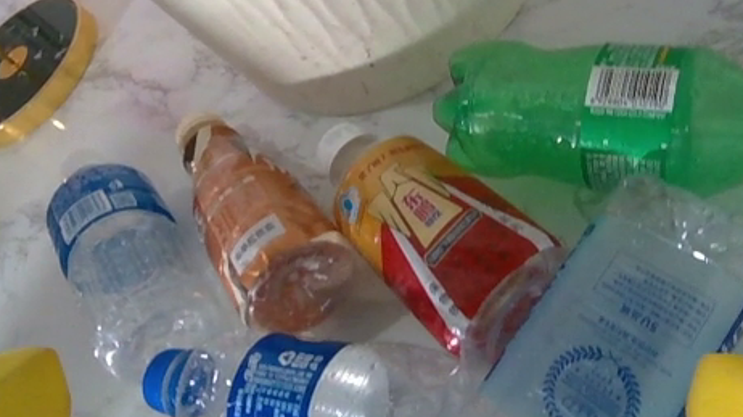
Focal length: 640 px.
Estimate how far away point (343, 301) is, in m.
0.302
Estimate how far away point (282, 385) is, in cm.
23.9
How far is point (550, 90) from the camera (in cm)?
25.1
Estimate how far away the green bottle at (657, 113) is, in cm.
24.2
